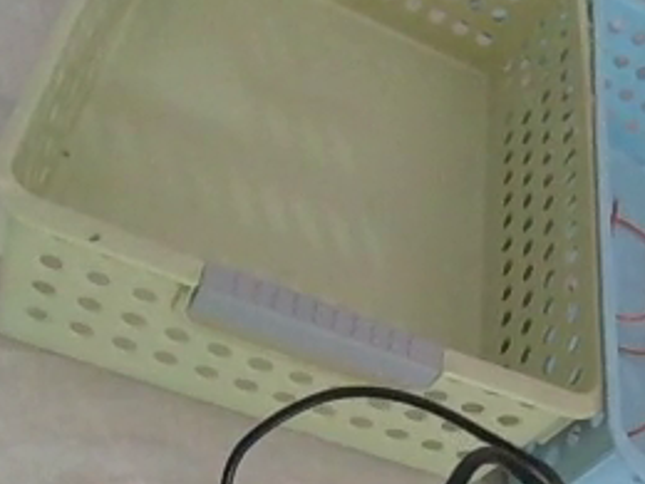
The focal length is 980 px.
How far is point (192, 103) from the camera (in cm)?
43.3
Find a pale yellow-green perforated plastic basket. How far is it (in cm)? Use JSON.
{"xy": [291, 172], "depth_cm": 43.7}
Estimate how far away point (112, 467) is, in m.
0.327
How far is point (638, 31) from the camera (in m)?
0.506
